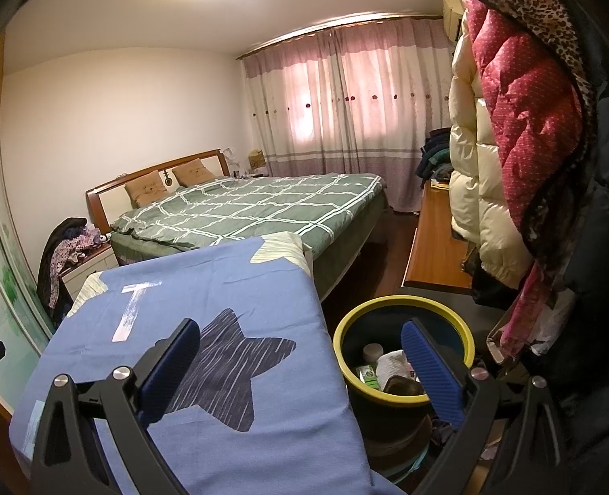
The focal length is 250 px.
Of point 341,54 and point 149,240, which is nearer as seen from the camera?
point 149,240

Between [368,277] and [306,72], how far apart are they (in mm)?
2740

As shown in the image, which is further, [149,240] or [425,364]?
[149,240]

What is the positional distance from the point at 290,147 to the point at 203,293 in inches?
127.78

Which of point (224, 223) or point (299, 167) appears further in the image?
point (299, 167)

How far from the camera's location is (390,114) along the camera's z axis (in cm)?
252.0

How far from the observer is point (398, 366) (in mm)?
369

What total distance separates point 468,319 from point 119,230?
2.525m

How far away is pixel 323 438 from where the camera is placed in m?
0.189

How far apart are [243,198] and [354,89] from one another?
1.987m

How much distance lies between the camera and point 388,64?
2.217 m

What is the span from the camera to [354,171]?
3030 mm

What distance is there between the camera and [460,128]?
0.339 meters

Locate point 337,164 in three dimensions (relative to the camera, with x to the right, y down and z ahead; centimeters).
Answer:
(43.8, -108.9, 310.5)

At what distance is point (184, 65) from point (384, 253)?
3364 millimetres

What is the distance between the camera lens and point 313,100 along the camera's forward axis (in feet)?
9.435

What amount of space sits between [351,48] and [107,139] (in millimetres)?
2989

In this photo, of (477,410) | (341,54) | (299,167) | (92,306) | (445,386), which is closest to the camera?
(477,410)

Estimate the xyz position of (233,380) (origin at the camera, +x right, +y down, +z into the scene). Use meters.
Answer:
(-0.087, 0.164, 0.265)

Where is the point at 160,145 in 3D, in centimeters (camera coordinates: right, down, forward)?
(-166.3, -119.4, 235.4)

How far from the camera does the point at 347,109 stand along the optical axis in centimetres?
272.3

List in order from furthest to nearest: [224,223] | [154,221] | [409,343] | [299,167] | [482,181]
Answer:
1. [299,167]
2. [154,221]
3. [224,223]
4. [482,181]
5. [409,343]

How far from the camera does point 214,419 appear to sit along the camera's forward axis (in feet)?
0.698
